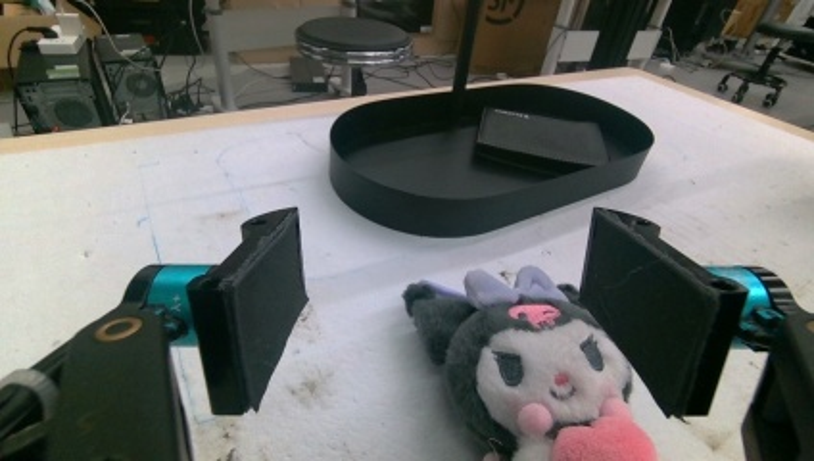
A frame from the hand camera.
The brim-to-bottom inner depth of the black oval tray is 2.8 cm.
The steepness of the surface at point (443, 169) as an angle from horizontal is 1°.
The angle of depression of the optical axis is 38°.
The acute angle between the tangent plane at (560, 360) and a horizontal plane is 4°.
